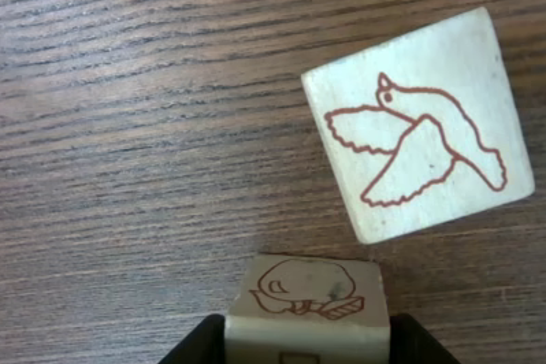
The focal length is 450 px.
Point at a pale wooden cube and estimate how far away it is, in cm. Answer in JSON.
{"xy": [411, 101], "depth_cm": 6.7}
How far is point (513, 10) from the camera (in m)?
0.091
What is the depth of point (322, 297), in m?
0.088
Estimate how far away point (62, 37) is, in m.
0.102
